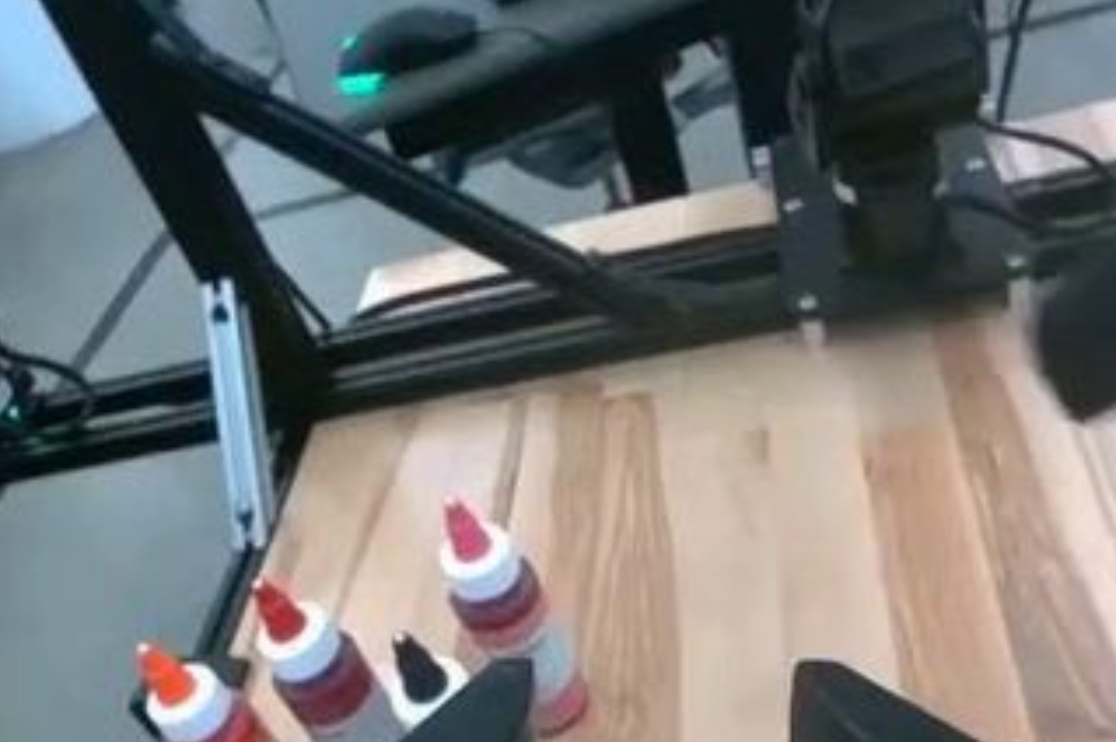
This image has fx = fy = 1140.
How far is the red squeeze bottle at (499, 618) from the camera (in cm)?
43.4
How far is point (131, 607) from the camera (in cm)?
204.1
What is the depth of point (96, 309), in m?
3.067
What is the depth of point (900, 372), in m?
0.578
